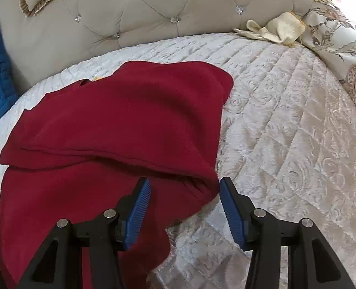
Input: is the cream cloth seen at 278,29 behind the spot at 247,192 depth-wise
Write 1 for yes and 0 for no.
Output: 1
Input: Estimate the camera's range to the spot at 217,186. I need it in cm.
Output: 11.8
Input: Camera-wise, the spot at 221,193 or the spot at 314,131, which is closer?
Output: spot at 221,193
